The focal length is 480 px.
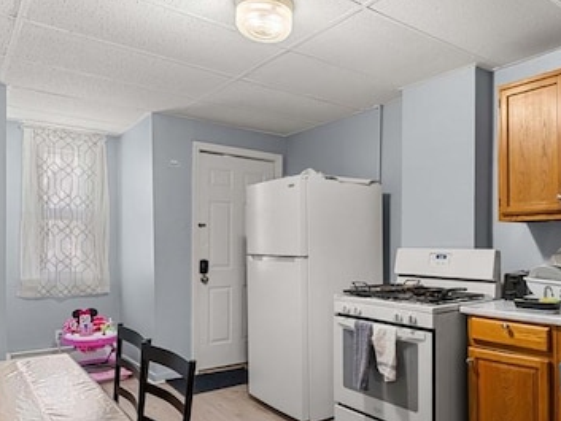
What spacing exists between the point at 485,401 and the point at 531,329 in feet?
1.48

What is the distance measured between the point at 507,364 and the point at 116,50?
107 inches

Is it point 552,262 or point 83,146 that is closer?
point 552,262

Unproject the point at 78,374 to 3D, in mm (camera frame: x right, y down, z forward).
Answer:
(-727, 605, 1813)

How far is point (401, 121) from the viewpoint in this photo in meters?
3.61

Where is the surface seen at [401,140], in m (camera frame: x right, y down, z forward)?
(0.93, -0.52, 3.61)

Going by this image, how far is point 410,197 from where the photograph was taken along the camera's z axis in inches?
128

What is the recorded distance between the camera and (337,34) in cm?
263

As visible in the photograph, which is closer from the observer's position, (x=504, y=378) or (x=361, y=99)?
(x=504, y=378)

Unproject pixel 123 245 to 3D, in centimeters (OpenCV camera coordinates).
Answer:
(-156, 37, 509)

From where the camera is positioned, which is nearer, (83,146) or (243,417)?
(243,417)

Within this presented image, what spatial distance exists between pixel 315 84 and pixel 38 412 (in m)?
2.65

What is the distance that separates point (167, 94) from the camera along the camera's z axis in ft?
12.5

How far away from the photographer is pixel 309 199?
3.28m

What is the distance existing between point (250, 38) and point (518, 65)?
1.61 metres

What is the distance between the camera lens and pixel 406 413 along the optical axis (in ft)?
7.67

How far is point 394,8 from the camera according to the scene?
7.65 feet

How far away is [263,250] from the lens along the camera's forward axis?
3.64m

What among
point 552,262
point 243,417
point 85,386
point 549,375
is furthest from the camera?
point 243,417

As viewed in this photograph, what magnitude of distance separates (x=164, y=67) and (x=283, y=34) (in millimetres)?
1151

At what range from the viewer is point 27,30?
9.18ft

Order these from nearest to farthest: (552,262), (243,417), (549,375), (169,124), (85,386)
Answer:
1. (85,386)
2. (549,375)
3. (552,262)
4. (243,417)
5. (169,124)

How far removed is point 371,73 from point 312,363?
196cm
